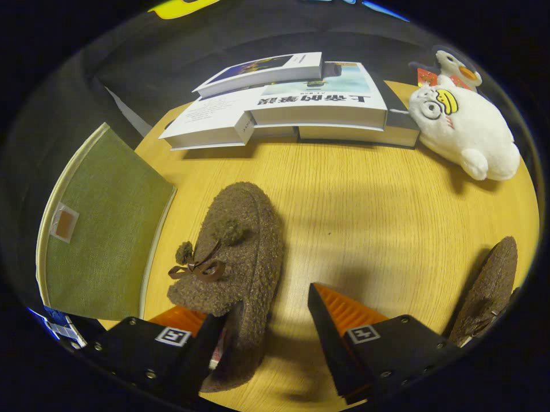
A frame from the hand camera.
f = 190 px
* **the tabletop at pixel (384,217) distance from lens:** 6.7 inches
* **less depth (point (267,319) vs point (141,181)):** point (267,319)
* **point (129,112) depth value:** 25.2 inches
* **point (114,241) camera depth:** 6.7 inches
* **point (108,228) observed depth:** 6.4 inches
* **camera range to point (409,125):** 6.7 inches
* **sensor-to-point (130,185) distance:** 7.7 inches
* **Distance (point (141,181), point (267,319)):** 10.0 inches
